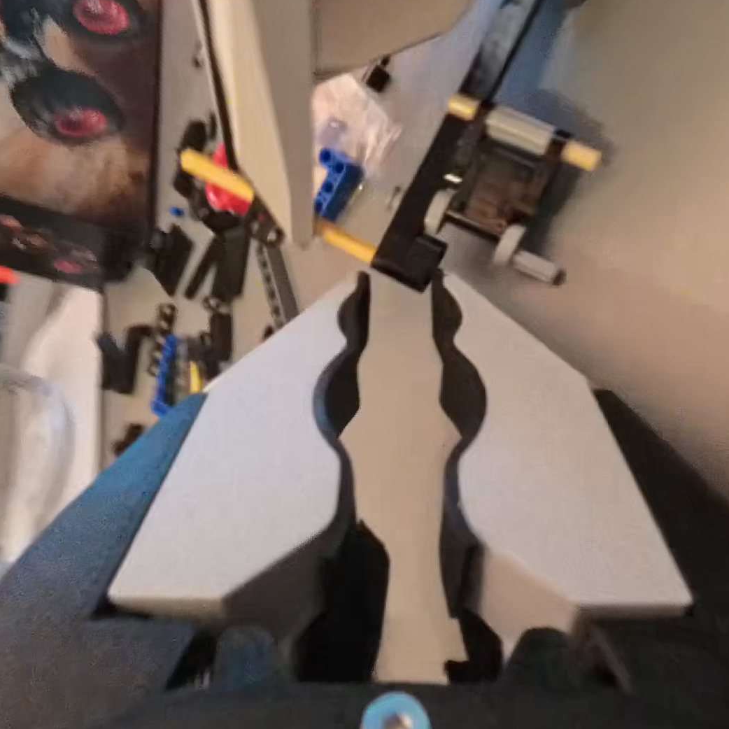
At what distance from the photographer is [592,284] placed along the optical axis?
13.1cm

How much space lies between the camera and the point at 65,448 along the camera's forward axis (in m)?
0.382

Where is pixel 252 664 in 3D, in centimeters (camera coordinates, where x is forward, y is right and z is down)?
(5.9, -1.1, 3.0)

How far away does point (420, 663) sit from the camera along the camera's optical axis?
0.155 meters

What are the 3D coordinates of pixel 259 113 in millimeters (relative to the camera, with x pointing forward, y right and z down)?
(122, -22, -55)

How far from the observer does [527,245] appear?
0.146 m

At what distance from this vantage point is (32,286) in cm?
54.9

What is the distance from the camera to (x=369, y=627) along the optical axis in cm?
16.7

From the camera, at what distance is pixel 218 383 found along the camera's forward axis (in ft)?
0.323

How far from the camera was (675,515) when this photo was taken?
2.81 inches

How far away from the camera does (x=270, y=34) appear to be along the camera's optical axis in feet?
0.359
